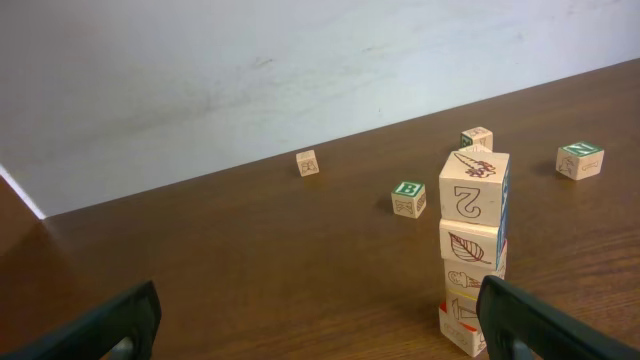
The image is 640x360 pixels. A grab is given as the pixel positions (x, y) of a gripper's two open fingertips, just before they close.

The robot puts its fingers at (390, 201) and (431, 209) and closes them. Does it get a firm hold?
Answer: Yes

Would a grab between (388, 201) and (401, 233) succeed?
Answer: No

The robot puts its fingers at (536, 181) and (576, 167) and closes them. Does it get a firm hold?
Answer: No

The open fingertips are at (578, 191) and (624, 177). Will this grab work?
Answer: No

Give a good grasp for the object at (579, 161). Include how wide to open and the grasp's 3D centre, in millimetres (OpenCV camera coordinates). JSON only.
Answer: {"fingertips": [[555, 156], [607, 180]], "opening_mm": 68, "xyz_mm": [300, -16, 374]}

